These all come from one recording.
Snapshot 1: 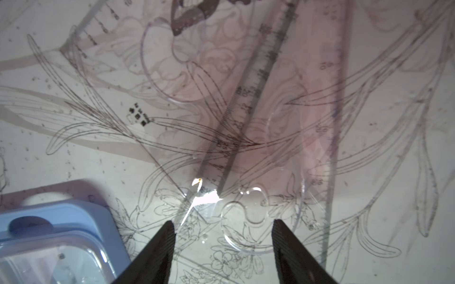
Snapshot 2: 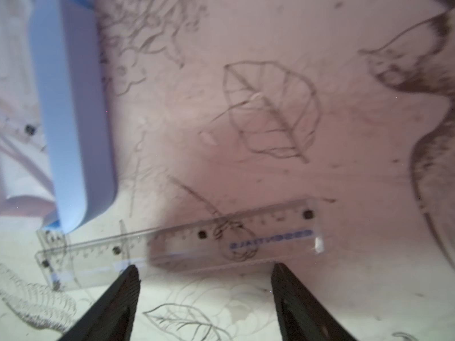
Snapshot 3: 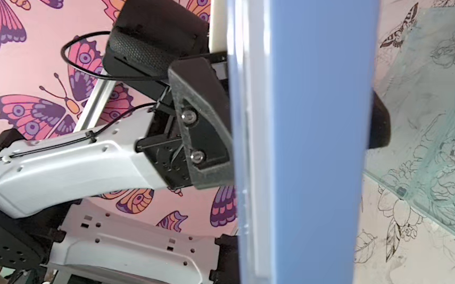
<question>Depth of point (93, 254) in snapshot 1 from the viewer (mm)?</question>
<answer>~109mm</answer>
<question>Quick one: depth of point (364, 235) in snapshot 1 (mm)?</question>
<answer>~114mm</answer>
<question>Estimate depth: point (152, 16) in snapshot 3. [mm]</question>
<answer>~265mm</answer>
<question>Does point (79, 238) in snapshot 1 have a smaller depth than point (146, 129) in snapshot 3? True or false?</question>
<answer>True</answer>
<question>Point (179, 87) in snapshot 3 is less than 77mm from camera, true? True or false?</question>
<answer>False</answer>
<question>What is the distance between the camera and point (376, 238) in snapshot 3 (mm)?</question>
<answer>~452mm</answer>
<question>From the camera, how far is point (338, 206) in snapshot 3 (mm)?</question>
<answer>~59mm</answer>
